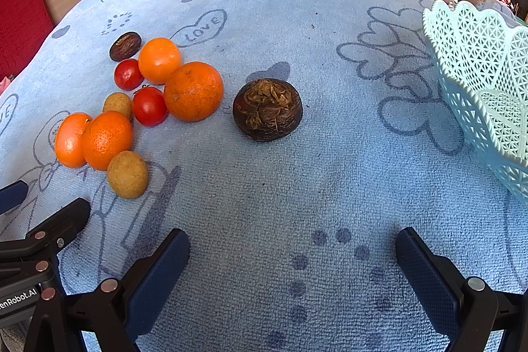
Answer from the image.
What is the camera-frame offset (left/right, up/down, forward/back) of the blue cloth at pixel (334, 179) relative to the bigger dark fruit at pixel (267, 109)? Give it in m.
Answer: Right by 0.035 meters; down by 0.036 meters; back by 0.005 meters.
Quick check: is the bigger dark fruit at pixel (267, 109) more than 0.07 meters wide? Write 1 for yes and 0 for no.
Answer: 0
